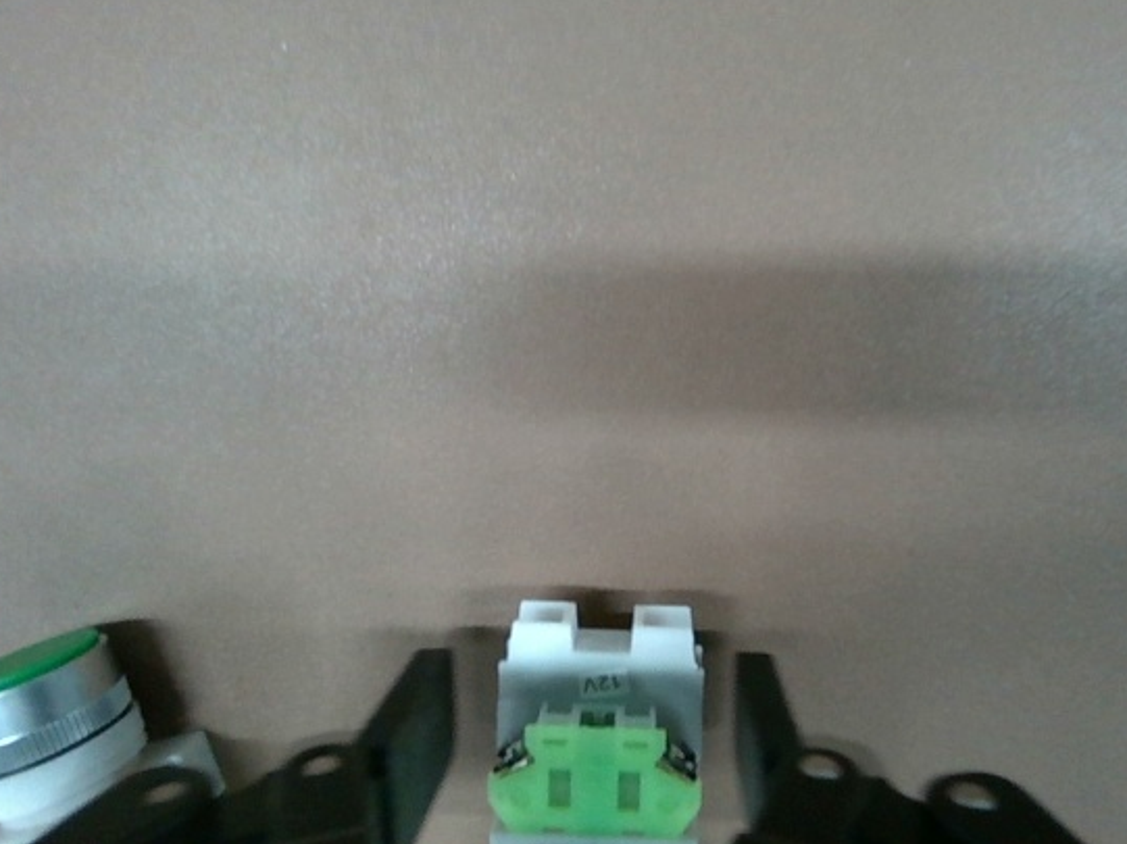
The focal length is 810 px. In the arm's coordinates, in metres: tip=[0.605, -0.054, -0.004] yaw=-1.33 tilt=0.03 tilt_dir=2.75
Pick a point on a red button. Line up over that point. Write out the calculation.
Red button: at (596, 782)
Where the gripper would land: (591, 720)
Gap right in the image ~ 0.003 m
Gap up in the image ~ 0.004 m
Image right, in the arm's axes = (cos(yaw), sin(yaw)) = (cos(-1.33), sin(-1.33)) = (0.238, -0.971)
Image up, in the arm's axes = (-sin(yaw), cos(yaw)) = (0.971, 0.238)
Move = gap right * image right + gap up * image up = 0.003 * (0.238, -0.971) + 0.004 * (0.971, 0.238) = (0.005, -0.002) m
Target = tip + move = (0.605, -0.054) + (0.005, -0.002) = (0.610, -0.056) m
Distance to move = sqrt(0.005**2 + (-0.002)**2) = 0.005 m
Lined up to begin with (within 0.02 m)? 0.005 < 0.02, so yes
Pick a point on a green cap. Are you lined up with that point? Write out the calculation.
Green cap: at (38, 713)
Where the gripper would land: (591, 720)
Gap right in the image ~ -0.098 m
Gap up in the image ~ 0.014 m
Image right, in the arm's axes = (cos(yaw), sin(yaw)) = (cos(-1.33), sin(-1.33)) = (0.238, -0.971)
Image up, in the arm's axes = (-sin(yaw), cos(yaw)) = (0.971, 0.238)
Move = gap right * image right + gap up * image up = -0.098 * (0.238, -0.971) + 0.014 * (0.971, 0.238) = (-0.010, 0.098) m
Target = tip + move = (0.605, -0.054) + (-0.010, 0.098) = (0.595, 0.044) m
Distance to move = sqrt((-0.010)**2 + 0.098**2) = 0.099 m
Lined up (within 0.02 m)? 0.099 >= 0.02, so no
